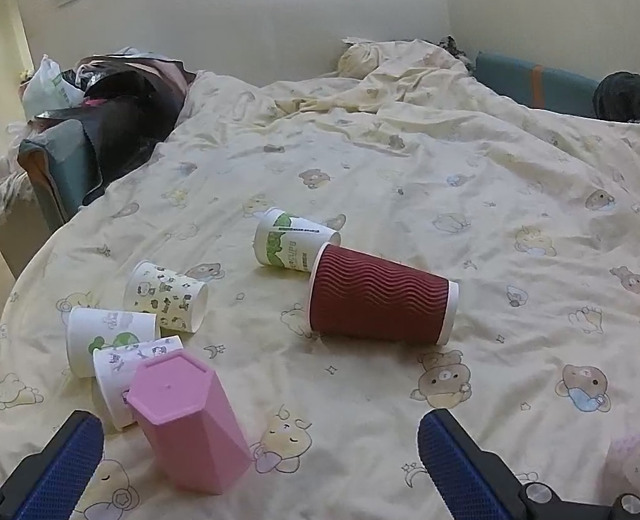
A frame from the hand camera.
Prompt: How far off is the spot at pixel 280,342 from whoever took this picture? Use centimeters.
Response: Close to 35.5 centimeters.

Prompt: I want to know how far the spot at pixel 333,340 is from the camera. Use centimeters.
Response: About 35.3 centimeters from the camera.

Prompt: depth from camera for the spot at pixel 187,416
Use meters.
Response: 0.177 meters, roughly.

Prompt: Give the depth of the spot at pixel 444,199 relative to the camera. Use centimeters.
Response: Close to 56.2 centimeters.

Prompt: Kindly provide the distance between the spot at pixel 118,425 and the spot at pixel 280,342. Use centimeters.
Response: Close to 16.8 centimeters.

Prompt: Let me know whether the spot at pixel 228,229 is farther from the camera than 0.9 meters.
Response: no

